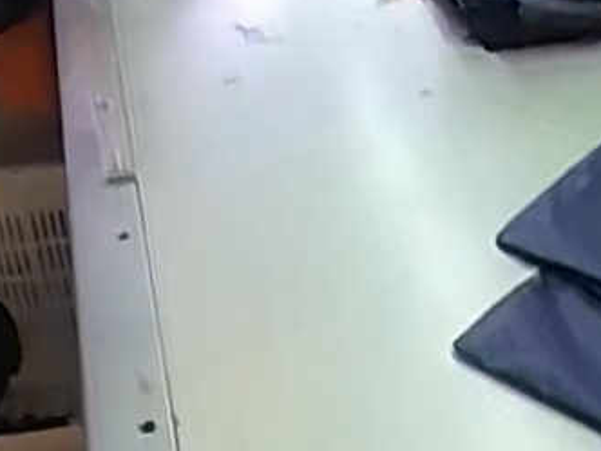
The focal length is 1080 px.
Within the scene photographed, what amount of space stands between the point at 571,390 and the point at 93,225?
425 mm

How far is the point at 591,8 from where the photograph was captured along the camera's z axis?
0.962 m

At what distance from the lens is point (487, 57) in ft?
3.138

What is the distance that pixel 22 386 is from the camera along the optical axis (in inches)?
65.44

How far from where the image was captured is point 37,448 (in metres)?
1.159

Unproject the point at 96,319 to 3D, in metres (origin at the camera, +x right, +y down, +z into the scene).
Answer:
(-0.172, 0.080, 0.920)

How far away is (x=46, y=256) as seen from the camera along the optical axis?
166.0 centimetres

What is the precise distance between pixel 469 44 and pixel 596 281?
341mm

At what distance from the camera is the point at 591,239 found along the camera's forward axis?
0.715m

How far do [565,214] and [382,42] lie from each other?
12.36 inches

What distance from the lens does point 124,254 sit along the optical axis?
0.872 meters

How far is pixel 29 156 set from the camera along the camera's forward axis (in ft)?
5.100

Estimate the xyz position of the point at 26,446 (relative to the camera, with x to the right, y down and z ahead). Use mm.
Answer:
(-291, 235, 1156)

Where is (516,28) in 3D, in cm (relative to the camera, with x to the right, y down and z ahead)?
(19.3, -17.6, 95.5)

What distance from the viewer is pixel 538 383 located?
24.31 inches
